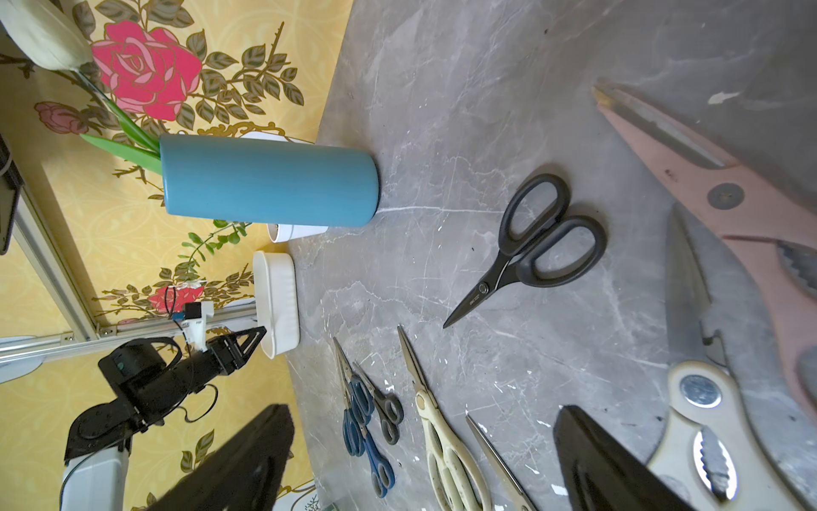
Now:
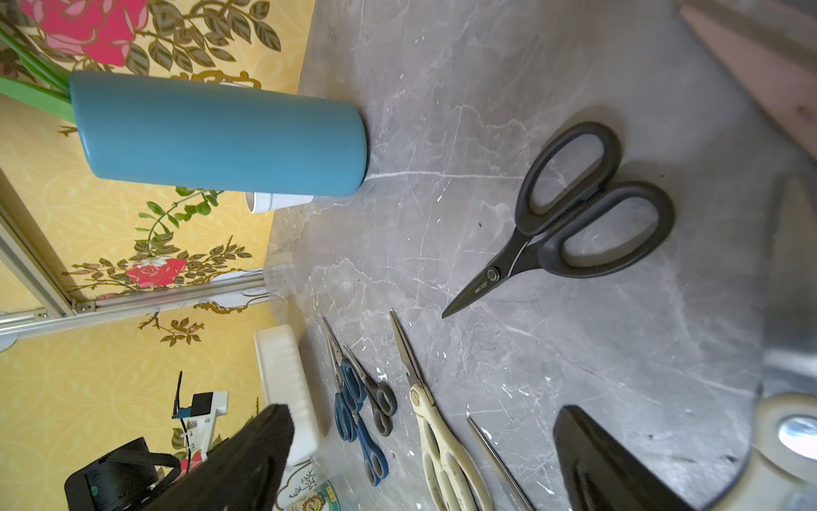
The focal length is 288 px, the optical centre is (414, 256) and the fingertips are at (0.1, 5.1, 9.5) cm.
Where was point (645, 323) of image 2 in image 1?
[595, 320]
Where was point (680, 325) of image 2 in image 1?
[618, 319]
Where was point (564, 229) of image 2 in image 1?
[534, 250]
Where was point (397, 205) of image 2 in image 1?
[404, 234]
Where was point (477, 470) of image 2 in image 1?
[476, 464]
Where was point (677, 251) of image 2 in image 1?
[611, 264]
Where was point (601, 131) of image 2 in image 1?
[555, 181]
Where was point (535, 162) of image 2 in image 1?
[512, 201]
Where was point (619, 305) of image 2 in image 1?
[576, 307]
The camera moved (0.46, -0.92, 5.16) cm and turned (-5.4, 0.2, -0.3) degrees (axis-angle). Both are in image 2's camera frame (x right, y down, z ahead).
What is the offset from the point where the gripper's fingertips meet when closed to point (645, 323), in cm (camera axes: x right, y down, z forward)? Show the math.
Same point in image 1: (595, 320)
Lens distortion: small
Without the rotation = (595, 320) rotated by (5.4, -0.2, 0.3) degrees = (590, 293)
Shift in x = 590 − 645 = -55 px
Pixels from centre = 590 − 414 = 176 px
Depth = (focal length × move right − pixels from centre × move ahead) ÷ shift = (288 × 0.46 − 176 × 5.16) ÷ (-55) = (132.48 − 908.16) ÷ (-55) = -775.68 ÷ (-55) = 14.1 cm
Right of the camera ≈ 11.3 cm
Down from the camera ≈ 3.1 cm
Offset = (right, down, depth) − fingertips = (11.3, 3.1, 14.1) − (0.1, 5.1, 9.5) = (11.2, -2.0, 4.6) cm
Between the fingers? no
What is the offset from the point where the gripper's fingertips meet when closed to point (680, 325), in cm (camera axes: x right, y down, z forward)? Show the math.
Same point in image 1: (618, 319)
Lens distortion: small
Without the rotation = (618, 319) rotated by (5.4, -0.2, 0.3) degrees = (613, 292)
Shift in x = 613 − 680 = -67 px
Pixels from centre = 613 − 414 = 199 px
Depth = (focal length × move right − pixels from centre × move ahead) ÷ shift = (288 × 0.46 − 199 × 5.16) ÷ (-67) = (132.48 − 1026.84) ÷ (-67) = -894.36 ÷ (-67) = 13.3 cm
Right of the camera ≈ 12.3 cm
Down from the camera ≈ 3.0 cm
Offset = (right, down, depth) − fingertips = (12.3, 3.0, 13.3) − (0.1, 5.1, 9.5) = (12.2, -2.1, 3.8) cm
Between the fingers? no
